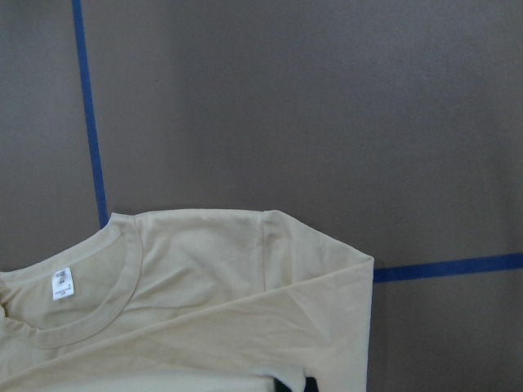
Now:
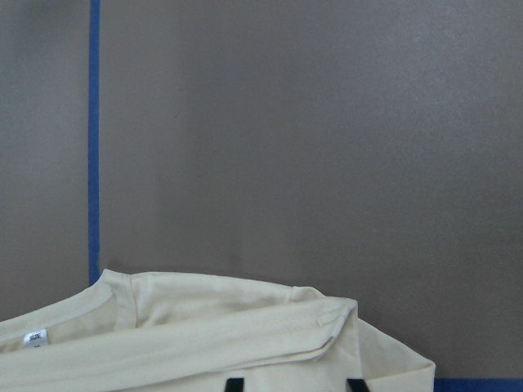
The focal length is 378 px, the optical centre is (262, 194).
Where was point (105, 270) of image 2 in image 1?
[112, 214]
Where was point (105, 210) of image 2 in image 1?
[106, 165]
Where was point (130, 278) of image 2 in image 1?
[134, 217]
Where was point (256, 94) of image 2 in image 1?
[222, 54]
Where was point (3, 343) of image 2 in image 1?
[36, 282]
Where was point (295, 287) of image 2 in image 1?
[265, 212]
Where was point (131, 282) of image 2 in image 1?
[135, 221]
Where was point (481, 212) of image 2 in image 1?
[406, 137]
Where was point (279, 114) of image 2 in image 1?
[243, 70]
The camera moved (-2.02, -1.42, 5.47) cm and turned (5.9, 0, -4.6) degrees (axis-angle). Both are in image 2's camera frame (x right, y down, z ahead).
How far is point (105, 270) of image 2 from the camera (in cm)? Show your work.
Same point in image 1: (112, 214)
Lens distortion: small
Corrected for the turn = (112, 214) rotated by (-5.9, 0, 4.6) degrees = (108, 241)
Parallax in y = 241 - 270 = -29 px
Pixels from centre = 241 - 194 = 47 px
Depth = (focal length * move down - pixels from centre * move ahead) / parallax = (378 * (-1.42) - 47 * 5.47) / (-29) = (-536.76 - 257.09) / (-29) = -793.85 / (-29) = 27.4 cm
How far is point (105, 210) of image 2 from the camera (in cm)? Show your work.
Same point in image 1: (106, 165)
Lens distortion: small
Corrected for the turn = (106, 165) rotated by (-5.9, 0, 4.6) degrees = (108, 192)
Parallax in y = 192 - 210 = -18 px
Pixels from centre = 192 - 194 = -2 px
Depth = (focal length * move down - pixels from centre * move ahead) / parallax = (378 * (-1.42) - (-2) * 5.47) / (-18) = (-536.76 - (-10.94)) / (-18) = -525.82 / (-18) = 29.2 cm
